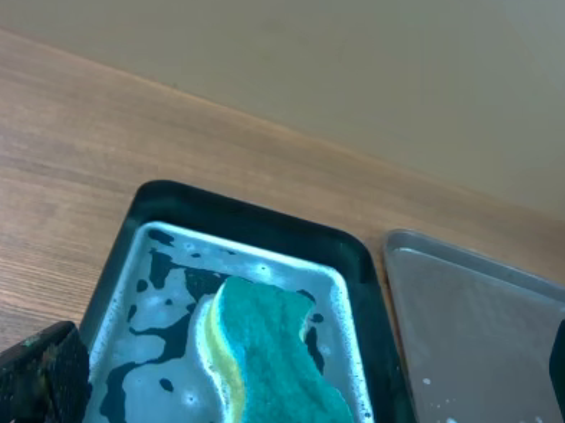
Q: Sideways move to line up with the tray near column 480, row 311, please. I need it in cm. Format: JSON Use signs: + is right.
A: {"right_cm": 15.5}
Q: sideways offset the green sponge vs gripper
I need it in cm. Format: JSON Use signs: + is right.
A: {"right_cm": -1.8}
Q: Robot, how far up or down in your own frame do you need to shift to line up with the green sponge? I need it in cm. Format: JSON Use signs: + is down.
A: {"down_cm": 14.4}
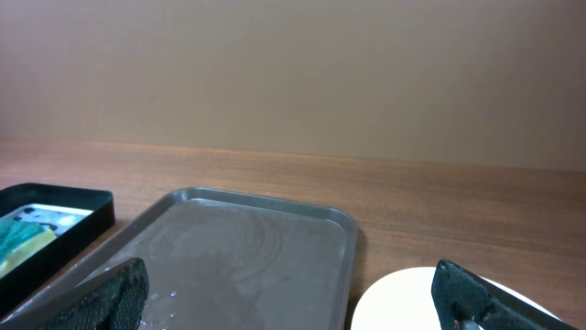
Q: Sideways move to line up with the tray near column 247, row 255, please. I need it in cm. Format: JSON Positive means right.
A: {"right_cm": -5.3}
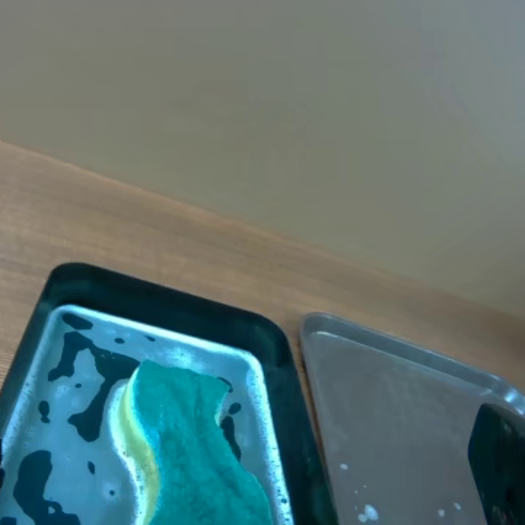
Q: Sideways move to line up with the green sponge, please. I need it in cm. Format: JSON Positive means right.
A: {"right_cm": -1.8}
